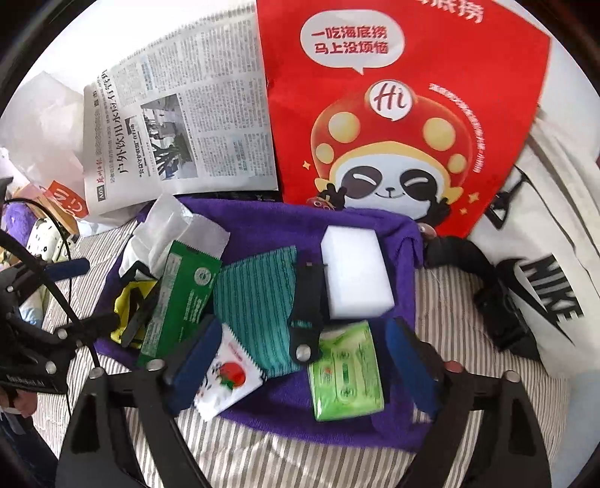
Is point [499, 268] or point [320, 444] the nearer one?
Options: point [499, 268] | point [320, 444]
point [320, 444]

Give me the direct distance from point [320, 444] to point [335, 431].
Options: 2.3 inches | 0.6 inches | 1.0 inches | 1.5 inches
1.5 inches

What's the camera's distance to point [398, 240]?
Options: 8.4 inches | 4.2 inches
8.4 inches

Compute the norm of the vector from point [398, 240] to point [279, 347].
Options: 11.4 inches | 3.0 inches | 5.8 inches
5.8 inches

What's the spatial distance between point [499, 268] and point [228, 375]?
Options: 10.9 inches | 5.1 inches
10.9 inches

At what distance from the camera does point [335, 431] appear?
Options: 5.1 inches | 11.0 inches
5.1 inches

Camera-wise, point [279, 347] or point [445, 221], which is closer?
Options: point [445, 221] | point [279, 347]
point [279, 347]

